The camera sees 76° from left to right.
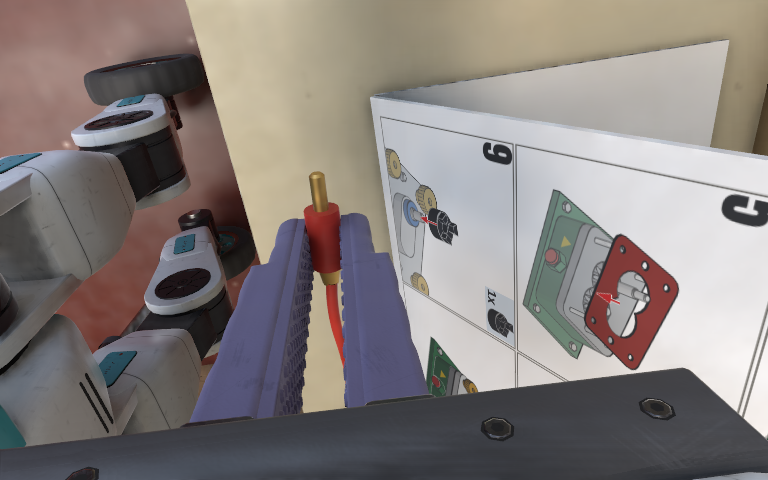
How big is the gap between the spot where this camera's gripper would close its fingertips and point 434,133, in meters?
0.069

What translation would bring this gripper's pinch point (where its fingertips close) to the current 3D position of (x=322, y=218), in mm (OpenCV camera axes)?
(1, -9, -19)

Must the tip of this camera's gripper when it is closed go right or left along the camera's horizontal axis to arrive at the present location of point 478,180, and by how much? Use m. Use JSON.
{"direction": "right", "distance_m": 0.064}

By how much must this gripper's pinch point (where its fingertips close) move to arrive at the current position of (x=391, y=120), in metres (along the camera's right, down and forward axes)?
(0.028, -0.060, 0.036)

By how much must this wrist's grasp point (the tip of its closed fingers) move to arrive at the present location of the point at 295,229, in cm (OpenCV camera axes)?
(-1.0, -0.5, -1.9)

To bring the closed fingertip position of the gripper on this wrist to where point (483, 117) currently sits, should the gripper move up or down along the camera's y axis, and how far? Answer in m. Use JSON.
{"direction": "up", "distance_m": 0.049}

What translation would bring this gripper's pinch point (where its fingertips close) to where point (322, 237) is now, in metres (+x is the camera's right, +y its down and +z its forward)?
(0.000, -0.002, -0.016)

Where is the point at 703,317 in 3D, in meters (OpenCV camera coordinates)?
(0.097, 0.023, 0.148)

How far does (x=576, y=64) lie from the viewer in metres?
0.256

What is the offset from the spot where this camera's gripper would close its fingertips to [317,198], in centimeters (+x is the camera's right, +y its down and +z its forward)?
(-0.1, -1.7, -1.9)

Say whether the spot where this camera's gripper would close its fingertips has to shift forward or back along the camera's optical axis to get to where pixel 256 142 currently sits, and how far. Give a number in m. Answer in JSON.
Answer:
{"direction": "forward", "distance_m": 0.053}

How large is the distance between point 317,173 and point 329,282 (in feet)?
0.154

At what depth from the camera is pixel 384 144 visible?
0.838ft

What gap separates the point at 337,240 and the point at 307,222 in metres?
0.014

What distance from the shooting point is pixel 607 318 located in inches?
7.03

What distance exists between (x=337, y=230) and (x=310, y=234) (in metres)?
0.011

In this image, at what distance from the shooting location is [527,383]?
23.2cm

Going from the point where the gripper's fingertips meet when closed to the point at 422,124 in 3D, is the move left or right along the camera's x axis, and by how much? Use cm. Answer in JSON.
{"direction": "right", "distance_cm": 4.2}

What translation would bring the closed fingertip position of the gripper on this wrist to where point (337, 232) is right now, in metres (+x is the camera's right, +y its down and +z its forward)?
(0.006, -0.004, -0.013)

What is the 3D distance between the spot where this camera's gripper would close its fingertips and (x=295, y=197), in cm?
7.8
